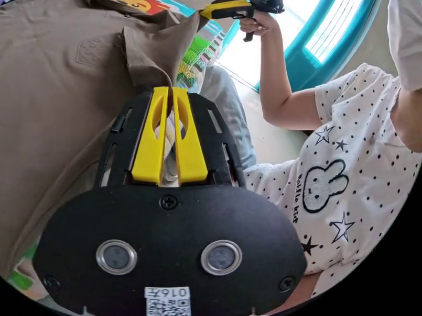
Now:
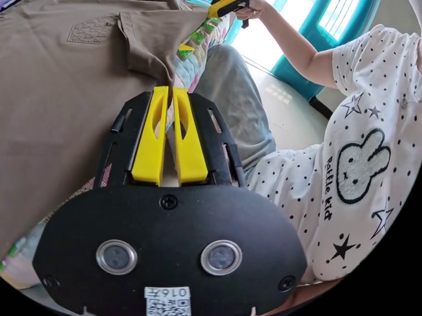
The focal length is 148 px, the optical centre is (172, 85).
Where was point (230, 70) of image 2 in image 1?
[221, 92]
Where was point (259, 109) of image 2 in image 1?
[243, 127]
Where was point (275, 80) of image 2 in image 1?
[258, 96]
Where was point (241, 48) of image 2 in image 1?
[228, 63]
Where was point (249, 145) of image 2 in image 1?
hidden
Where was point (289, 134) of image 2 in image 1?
[268, 148]
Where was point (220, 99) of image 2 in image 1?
hidden
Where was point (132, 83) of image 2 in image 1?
hidden
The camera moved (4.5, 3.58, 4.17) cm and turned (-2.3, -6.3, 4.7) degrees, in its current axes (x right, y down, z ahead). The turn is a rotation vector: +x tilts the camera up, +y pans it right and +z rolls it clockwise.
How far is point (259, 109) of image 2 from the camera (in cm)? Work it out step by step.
In image 1: (243, 127)
Lens distortion: too large to triangulate
Estimated depth ~ 42.0 cm
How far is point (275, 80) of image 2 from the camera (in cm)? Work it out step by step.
In image 1: (258, 96)
Lens distortion: too large to triangulate
Estimated depth ~ 181.5 cm
